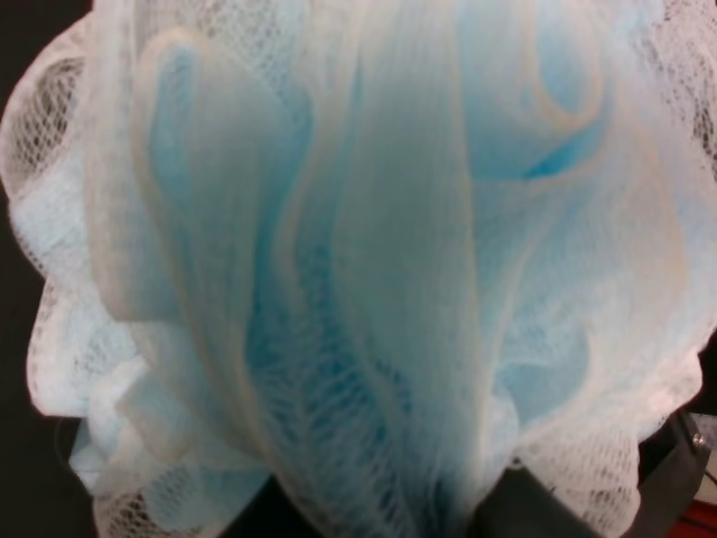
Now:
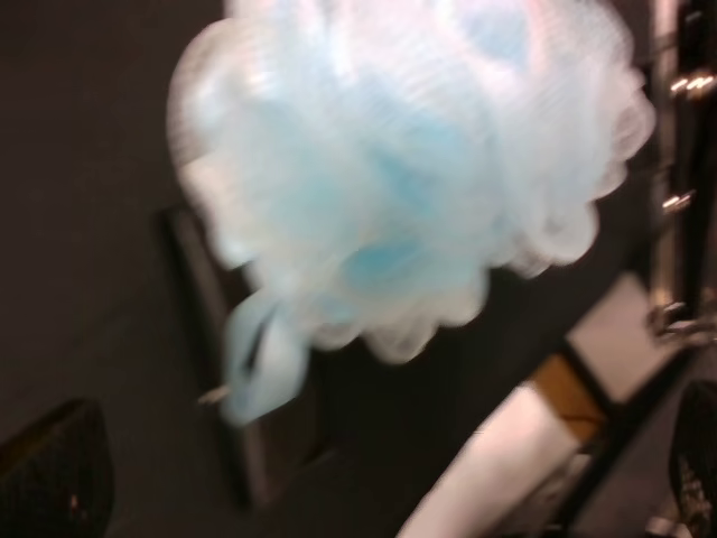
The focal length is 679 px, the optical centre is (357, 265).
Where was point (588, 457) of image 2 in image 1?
out of view
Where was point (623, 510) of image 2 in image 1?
out of view
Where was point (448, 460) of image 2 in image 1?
out of view
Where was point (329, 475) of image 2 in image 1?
out of view
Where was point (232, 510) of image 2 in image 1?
out of view
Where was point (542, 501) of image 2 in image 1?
out of view
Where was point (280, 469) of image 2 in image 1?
out of view
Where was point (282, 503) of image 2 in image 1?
out of view
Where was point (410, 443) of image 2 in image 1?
out of view
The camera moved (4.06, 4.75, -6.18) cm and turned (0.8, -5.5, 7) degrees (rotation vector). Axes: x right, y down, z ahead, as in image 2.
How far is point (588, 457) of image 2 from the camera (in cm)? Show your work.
In image 1: out of view, so can't triangulate
Depth by eye ≈ 61.0 cm
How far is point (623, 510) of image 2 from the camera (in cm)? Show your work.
In image 1: out of view, so can't triangulate
Depth by eye ≈ 58.4 cm
